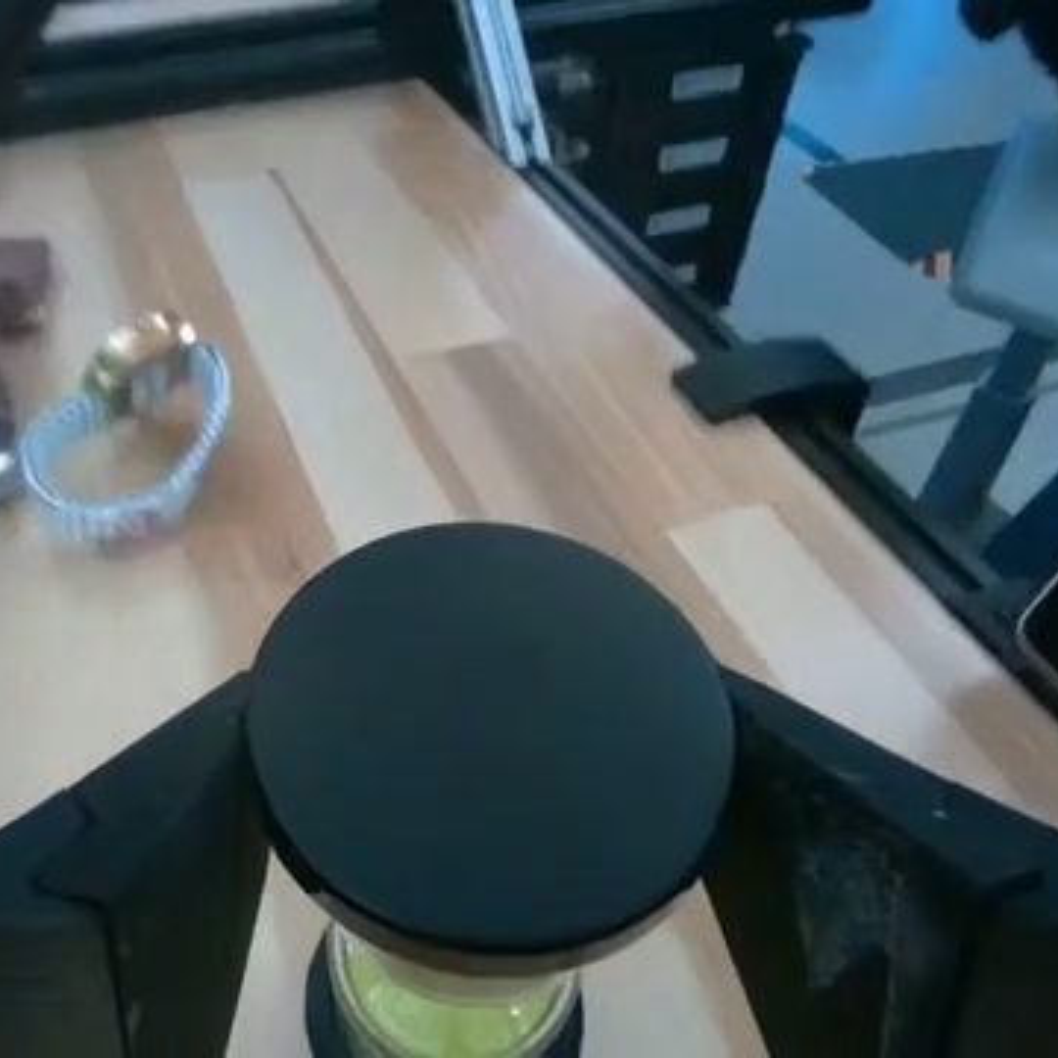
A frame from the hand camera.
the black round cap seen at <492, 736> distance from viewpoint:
9 centimeters.
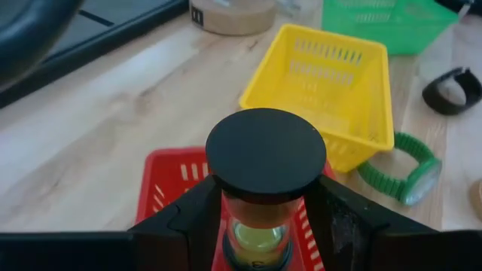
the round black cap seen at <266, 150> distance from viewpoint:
9 centimeters.
